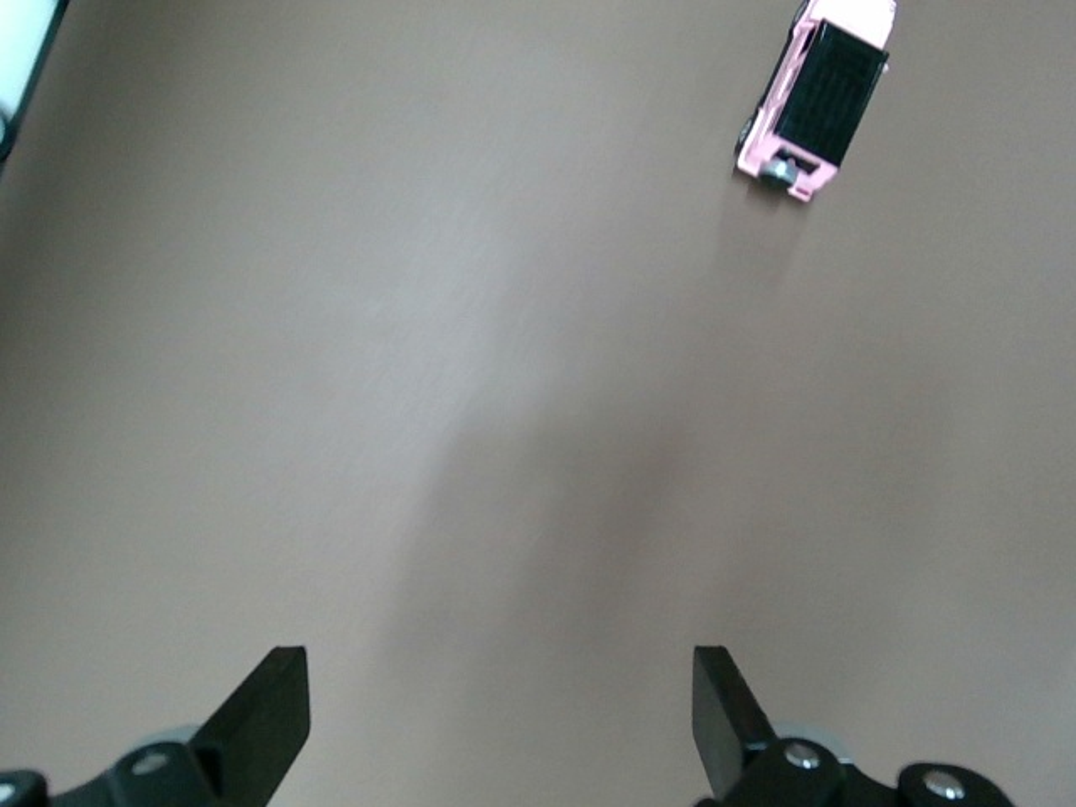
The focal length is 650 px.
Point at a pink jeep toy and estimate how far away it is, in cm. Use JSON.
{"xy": [794, 142], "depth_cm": 33.9}
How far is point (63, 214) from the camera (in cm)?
36.1
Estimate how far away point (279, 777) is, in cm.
13.6
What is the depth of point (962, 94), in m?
0.393
